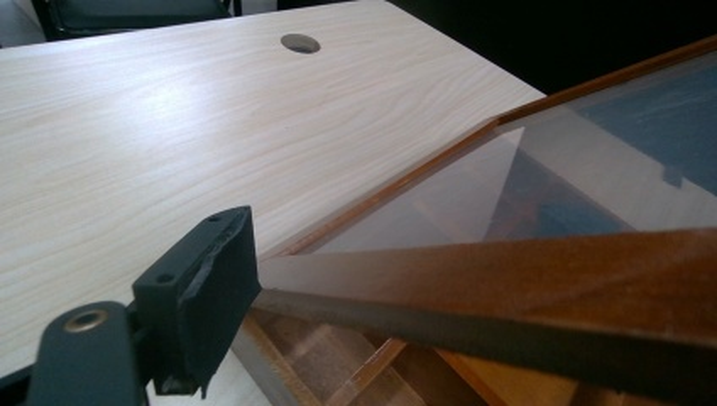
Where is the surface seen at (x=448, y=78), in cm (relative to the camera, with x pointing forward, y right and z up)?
(48.4, 11.9, 16.5)

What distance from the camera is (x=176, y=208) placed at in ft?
0.839

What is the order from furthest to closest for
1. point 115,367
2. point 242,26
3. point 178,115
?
point 242,26 → point 178,115 → point 115,367

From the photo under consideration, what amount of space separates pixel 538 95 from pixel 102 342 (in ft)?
1.873

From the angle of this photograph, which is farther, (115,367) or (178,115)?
(178,115)

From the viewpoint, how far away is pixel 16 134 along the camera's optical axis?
26.6cm

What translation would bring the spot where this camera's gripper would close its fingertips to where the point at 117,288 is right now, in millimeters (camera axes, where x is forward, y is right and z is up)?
(98, -149, -42)

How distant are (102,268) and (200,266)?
190 millimetres

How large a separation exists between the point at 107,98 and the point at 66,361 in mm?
330

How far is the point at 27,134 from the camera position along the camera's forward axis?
10.58 inches

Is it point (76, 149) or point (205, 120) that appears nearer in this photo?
point (76, 149)

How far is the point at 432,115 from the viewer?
1.355ft

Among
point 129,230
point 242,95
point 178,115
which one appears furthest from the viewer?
point 242,95

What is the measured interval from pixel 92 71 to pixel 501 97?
45.7cm

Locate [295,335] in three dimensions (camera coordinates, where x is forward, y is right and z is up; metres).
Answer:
(0.215, -0.037, -0.078)

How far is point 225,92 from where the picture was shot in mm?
355

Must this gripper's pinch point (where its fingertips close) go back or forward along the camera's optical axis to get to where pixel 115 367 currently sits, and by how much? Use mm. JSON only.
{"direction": "back", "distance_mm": 61}

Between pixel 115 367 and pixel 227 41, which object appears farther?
pixel 227 41

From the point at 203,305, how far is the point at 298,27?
1.580 ft

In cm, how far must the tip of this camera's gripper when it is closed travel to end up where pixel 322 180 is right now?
19.9

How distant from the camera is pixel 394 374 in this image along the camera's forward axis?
212mm

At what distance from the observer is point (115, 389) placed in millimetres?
49

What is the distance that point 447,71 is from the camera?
0.495 m

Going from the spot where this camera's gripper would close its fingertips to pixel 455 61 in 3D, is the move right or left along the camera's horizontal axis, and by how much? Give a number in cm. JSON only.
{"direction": "right", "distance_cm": 12.9}

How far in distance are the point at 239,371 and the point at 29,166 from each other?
0.207 metres

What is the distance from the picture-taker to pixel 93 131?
285 millimetres

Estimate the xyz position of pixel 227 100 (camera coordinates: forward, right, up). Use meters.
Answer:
(0.348, -0.125, 0.098)
